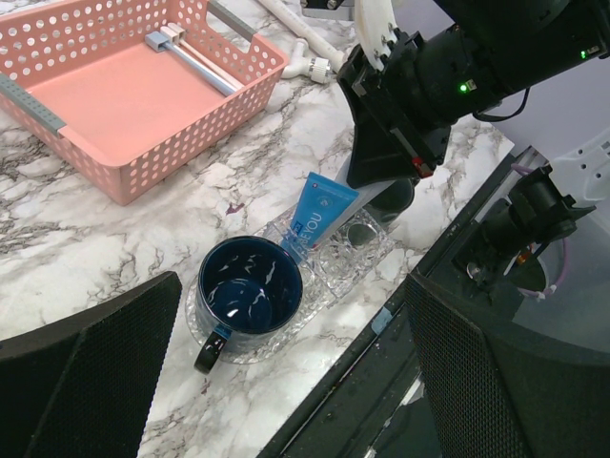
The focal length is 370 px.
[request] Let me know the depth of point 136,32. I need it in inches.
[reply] 20.2 inches
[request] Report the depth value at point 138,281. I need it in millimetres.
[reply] 371 millimetres
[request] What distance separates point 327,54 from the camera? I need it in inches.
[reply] 25.8 inches
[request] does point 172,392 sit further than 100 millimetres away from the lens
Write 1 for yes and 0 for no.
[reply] 1
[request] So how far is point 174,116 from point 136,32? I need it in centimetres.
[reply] 14.2 centimetres
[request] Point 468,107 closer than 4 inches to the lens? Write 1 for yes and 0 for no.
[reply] 0
